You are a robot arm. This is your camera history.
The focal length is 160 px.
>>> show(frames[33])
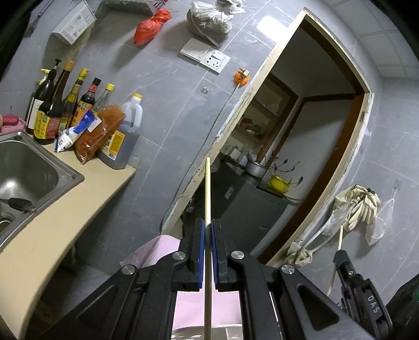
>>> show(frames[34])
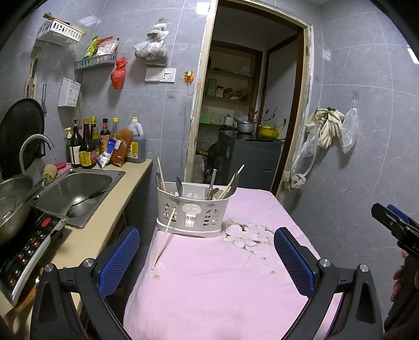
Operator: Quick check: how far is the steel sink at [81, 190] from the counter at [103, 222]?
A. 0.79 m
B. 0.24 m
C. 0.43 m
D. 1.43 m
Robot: C
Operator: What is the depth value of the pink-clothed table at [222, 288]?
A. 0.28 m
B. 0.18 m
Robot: A
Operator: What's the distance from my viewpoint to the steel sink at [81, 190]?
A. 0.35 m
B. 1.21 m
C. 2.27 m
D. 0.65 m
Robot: D
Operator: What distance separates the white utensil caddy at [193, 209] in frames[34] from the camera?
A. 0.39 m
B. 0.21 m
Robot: A
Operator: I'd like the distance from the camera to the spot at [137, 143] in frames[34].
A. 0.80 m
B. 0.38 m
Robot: A
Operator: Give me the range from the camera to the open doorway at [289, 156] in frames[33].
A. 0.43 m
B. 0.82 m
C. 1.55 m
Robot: C
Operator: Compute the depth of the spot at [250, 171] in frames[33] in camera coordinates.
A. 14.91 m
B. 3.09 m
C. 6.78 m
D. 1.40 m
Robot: D
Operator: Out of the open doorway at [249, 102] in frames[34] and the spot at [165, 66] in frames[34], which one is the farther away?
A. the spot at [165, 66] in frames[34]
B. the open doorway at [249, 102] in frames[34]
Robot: B
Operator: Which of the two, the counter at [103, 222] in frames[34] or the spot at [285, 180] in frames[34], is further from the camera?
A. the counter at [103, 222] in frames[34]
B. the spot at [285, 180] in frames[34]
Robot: B
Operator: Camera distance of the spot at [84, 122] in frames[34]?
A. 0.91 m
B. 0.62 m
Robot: B
